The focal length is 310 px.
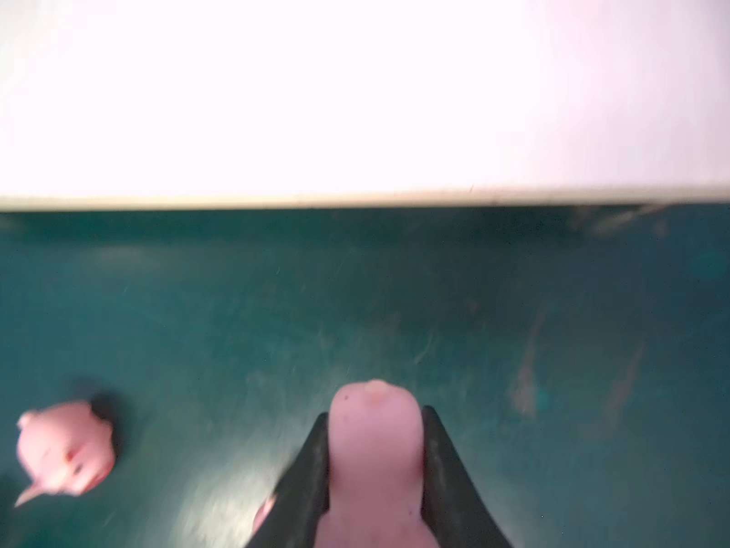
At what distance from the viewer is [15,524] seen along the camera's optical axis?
192mm

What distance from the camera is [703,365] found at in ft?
0.532

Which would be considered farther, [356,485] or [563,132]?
[563,132]

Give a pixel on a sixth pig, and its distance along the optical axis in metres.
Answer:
(374, 474), 0.077 metres

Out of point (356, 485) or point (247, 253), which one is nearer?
point (356, 485)

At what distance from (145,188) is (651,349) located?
262 mm

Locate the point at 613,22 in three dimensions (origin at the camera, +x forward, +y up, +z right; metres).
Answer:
(0.116, 0.095, 0.100)

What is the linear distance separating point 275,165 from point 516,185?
97mm

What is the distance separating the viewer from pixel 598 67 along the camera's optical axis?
115 mm

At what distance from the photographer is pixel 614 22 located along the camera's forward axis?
0.116 metres

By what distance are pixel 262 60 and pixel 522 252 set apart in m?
0.163

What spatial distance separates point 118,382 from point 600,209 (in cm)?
30.3

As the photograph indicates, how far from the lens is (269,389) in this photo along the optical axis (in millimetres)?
184

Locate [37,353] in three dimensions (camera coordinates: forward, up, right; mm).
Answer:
(200, -47, -209)

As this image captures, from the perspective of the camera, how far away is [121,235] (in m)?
0.202

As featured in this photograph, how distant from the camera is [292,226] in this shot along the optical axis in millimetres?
191

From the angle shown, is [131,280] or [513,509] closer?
[513,509]

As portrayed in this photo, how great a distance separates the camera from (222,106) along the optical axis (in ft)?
0.429
